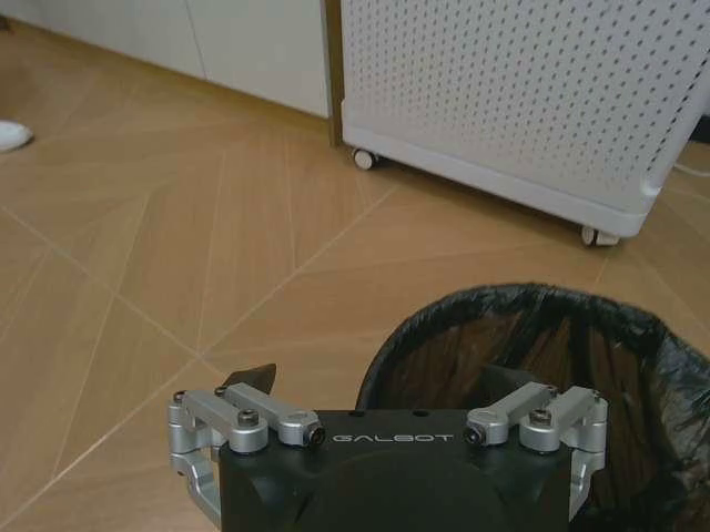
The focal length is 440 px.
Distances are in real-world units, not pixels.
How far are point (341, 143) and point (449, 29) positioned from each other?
40.0 centimetres

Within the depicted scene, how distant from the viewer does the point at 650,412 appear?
277 mm

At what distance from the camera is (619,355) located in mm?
297

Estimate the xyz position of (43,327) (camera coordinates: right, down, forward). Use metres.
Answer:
(-0.458, 0.079, 0.633)

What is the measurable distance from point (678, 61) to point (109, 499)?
2.639 feet

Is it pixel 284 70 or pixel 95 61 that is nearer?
pixel 284 70

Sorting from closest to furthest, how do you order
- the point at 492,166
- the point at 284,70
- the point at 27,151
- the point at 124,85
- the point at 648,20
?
the point at 648,20
the point at 492,166
the point at 284,70
the point at 27,151
the point at 124,85

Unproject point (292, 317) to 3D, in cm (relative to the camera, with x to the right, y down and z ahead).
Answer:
(-9.5, 6.5, 64.1)

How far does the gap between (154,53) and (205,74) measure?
0.20m

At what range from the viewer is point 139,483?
476 millimetres

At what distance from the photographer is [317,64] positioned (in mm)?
853

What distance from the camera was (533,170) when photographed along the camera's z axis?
0.69 m

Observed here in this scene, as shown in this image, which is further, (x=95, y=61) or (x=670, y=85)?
(x=95, y=61)

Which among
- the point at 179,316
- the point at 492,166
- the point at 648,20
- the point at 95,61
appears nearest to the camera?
the point at 648,20

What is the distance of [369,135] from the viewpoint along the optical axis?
848mm

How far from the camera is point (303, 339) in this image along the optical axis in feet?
2.01

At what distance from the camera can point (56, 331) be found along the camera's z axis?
626 millimetres

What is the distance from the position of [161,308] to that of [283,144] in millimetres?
507

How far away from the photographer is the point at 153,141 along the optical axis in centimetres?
102.5

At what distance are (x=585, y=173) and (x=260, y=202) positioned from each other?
1.846 feet

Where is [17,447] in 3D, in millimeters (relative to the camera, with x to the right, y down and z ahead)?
(-397, 203, 507)

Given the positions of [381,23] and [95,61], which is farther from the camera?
[95,61]

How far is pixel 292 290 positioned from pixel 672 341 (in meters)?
0.50
